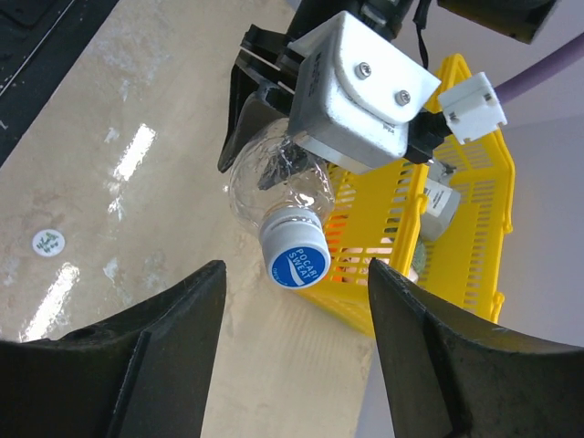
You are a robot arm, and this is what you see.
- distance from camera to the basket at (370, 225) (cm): 50.8
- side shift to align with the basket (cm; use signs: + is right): 10.1
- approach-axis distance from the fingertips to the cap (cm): 1.0
